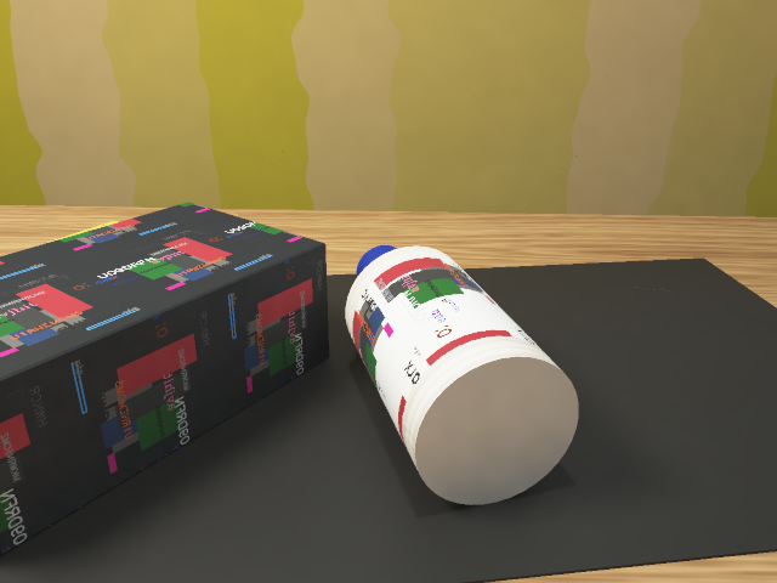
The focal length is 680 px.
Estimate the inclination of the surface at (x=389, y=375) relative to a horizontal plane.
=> 76 deg
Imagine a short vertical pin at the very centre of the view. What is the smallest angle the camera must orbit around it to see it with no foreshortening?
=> 25 deg
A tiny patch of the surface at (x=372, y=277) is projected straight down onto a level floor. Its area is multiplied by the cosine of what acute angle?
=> 43 deg
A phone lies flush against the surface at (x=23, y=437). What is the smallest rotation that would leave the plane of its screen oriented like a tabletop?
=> 90 deg
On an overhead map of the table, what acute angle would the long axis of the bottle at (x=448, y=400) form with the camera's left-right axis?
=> 74 deg
